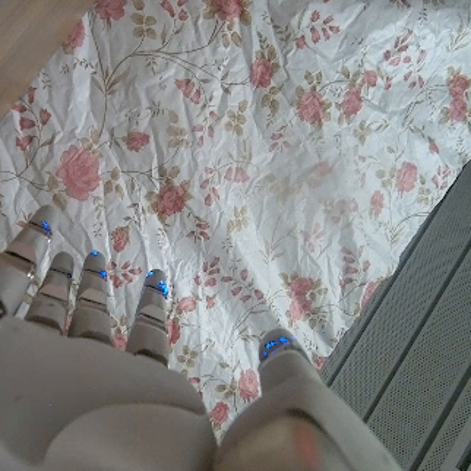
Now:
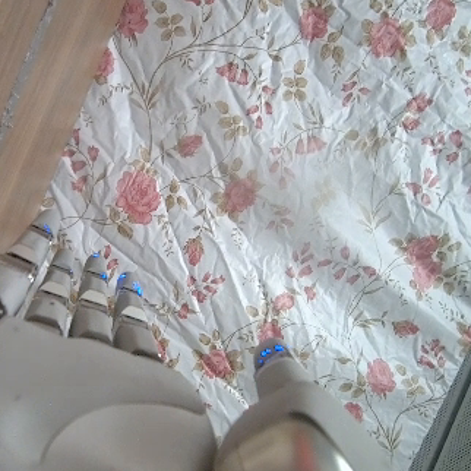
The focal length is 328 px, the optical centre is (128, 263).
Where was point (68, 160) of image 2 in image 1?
[17, 114]
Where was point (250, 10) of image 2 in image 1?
[214, 41]
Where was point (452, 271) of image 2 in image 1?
[317, 310]
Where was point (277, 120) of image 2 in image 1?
[215, 144]
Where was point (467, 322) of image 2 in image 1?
[319, 353]
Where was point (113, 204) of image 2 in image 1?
[53, 172]
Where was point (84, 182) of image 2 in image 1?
[29, 142]
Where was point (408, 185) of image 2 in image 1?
[302, 232]
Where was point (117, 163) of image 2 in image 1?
[66, 134]
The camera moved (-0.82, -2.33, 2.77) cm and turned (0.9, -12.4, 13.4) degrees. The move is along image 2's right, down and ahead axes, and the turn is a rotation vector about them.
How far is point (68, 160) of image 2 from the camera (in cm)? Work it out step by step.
Match in image 1: (17, 114)
Lens distortion: small, but non-square pixels can throw off triangulation
Depth by eye: about 54.0 cm
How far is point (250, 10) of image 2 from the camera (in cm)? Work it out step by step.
Match in image 1: (214, 41)
Lens distortion: small, but non-square pixels can throw off triangulation
Depth by eye: about 53.0 cm
